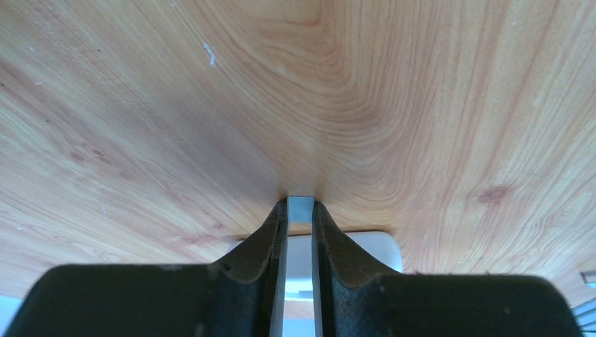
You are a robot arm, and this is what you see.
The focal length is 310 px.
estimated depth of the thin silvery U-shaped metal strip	146 mm
